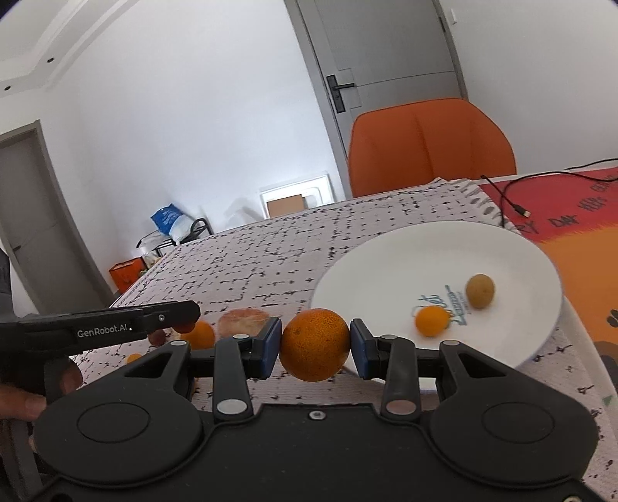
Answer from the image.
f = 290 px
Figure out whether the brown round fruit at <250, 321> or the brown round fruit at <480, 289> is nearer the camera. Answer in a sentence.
The brown round fruit at <480, 289> is closer.
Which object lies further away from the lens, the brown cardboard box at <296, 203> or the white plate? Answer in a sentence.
It's the brown cardboard box.
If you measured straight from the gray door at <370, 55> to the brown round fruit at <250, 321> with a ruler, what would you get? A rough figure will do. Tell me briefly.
About 164 centimeters apart.
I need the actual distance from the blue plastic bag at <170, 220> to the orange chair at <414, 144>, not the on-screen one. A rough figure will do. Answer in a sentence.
It comes to 171 centimeters.
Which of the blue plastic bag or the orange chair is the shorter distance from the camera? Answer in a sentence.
The orange chair is the nearer one.
